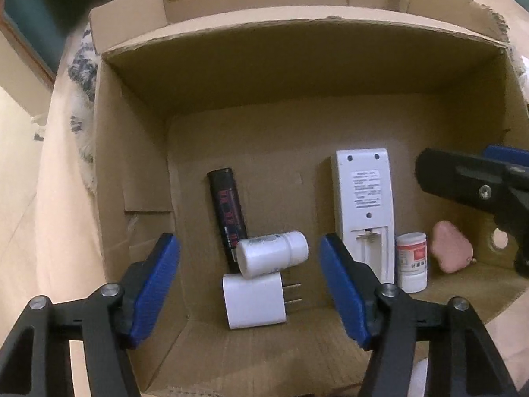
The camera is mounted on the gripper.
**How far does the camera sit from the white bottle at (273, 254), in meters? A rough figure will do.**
0.17 meters

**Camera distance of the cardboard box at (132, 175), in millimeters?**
143 millimeters

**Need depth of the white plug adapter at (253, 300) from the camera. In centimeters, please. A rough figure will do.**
17 centimeters

